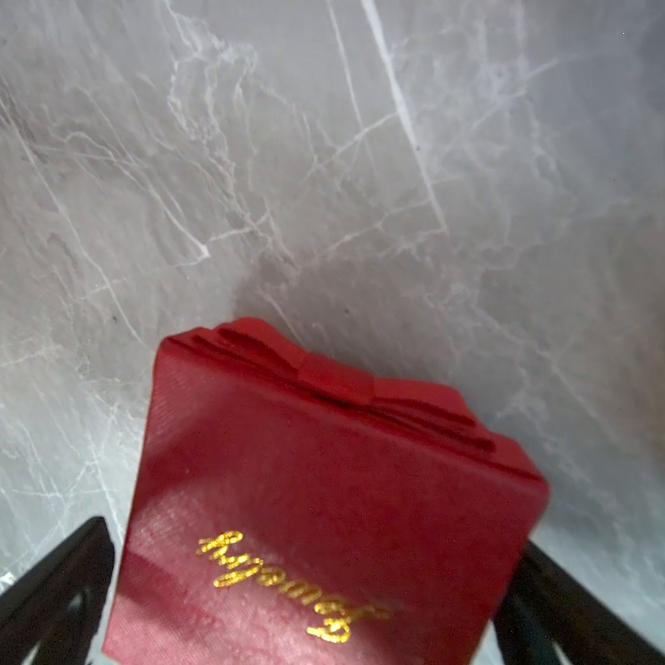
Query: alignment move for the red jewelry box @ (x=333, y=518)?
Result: right by 0.7cm and up by 2.0cm
